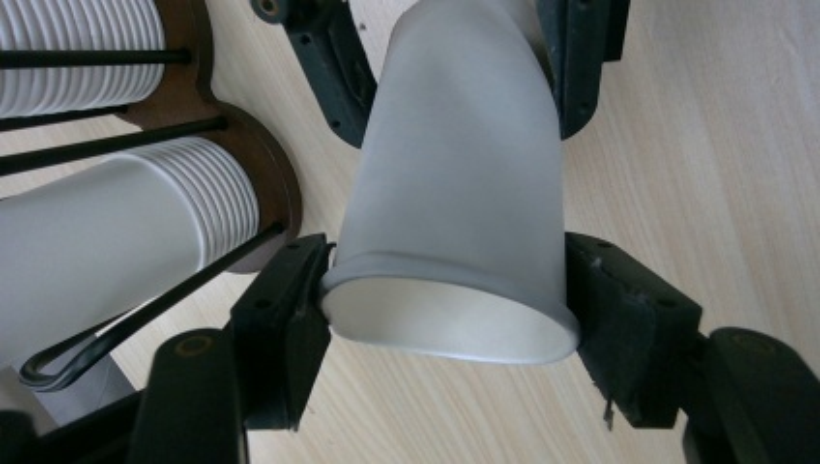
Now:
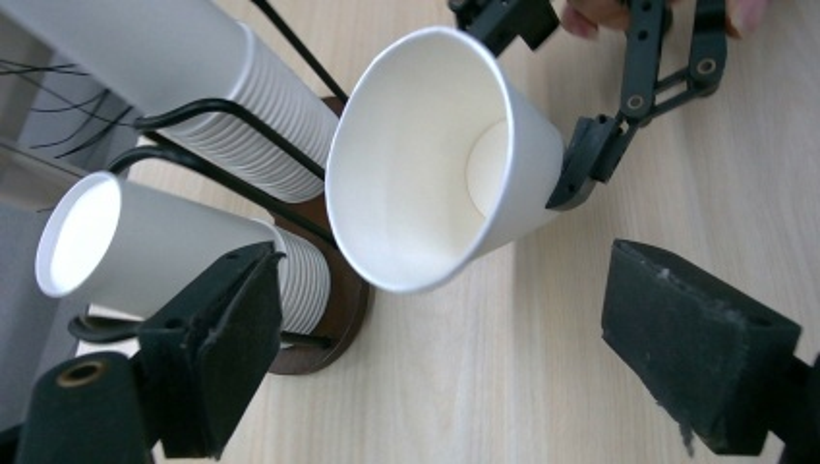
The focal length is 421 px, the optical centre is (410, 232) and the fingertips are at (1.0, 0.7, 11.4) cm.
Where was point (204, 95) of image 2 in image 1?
out of view
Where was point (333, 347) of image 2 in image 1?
[288, 226]
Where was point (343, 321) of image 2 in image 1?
[281, 200]
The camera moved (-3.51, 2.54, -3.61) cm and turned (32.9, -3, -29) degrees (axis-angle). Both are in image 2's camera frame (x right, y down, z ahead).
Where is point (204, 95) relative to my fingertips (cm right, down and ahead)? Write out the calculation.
In image 1: out of view, so can't triangulate
Estimated depth ≈ 20.3 cm
Right of the camera = (x − centre x) × depth / focal length = (204 − 410) × 20.3 / 421 = -9.9 cm
Down from the camera = (y − centre y) × depth / focal length = (95 − 232) × 20.3 / 421 = -6.6 cm
From the fingertips = (right, down, depth) − fingertips = (-9.9, -6.6, 20.3) − (1.0, 0.7, 11.4) = (-10.9, -7.3, 8.9) cm
If I closed now, would that point be between the fingertips? no
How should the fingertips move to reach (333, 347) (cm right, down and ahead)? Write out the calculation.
In image 1: (288, 226)
Lens distortion: small
Corrected for the turn = (288, 226) rotated by (-32.9, 3, 29) degrees = (252, 415)
Disparity in x = 252 − 333 = -81 px
Pixels from centre = 252 − 410 = -158 px
Depth = (focal length × move right − pixels from centre × move ahead) / disparity = (421 × (-3.51) − (-158) × (-3.61)) / (-81) = (-1477.71 − 570.38) / (-81) = -2048.09 / (-81) = 25.3 cm
Right of the camera = (x − centre x) × depth / focal length = (333 − 410) × 25.3 / 421 = -4.6 cm
Down from the camera = (y − centre y) × depth / focal length = (347 − 232) × 25.3 / 421 = 6.9 cm
From the fingertips = (right, down, depth) − fingertips = (-4.6, 6.9, 25.3) − (1.0, 0.7, 11.4) = (-5.6, 6.2, 13.9) cm
If I closed now, would that point be between the fingertips? no
